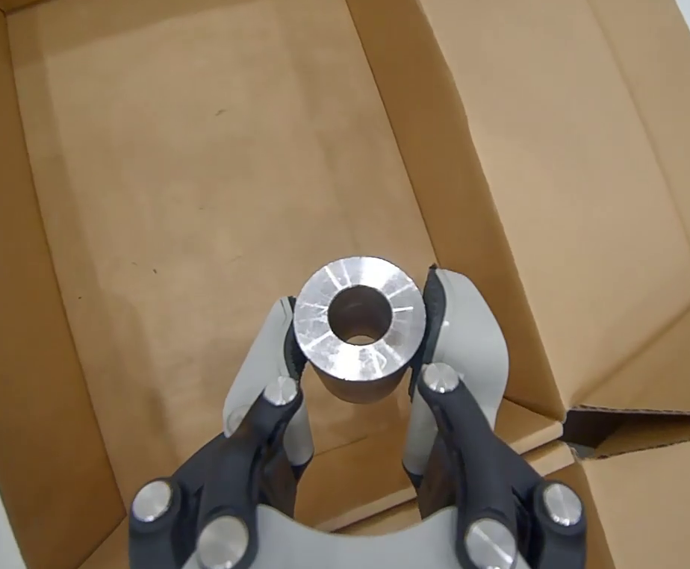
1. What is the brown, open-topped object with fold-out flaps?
A cardboard box
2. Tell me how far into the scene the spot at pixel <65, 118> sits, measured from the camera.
approximately 20.9 cm
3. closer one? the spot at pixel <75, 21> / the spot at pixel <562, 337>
the spot at pixel <562, 337>
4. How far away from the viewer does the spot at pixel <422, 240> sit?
approximately 20.9 cm
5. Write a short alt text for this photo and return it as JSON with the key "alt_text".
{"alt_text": "A robotic gripper holding a hollow metal cylinder above an open cardboard box"}
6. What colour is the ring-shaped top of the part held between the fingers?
The ring-shaped top is shiny silver.
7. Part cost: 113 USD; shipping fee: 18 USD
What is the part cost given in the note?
The part cost is 113 USD.
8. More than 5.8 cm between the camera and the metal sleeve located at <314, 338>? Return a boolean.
true
